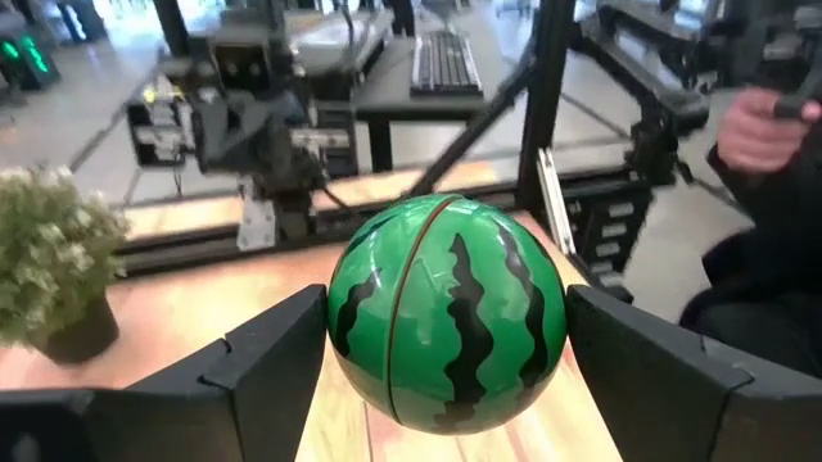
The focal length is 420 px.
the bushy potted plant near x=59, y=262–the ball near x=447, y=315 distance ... 42 cm.
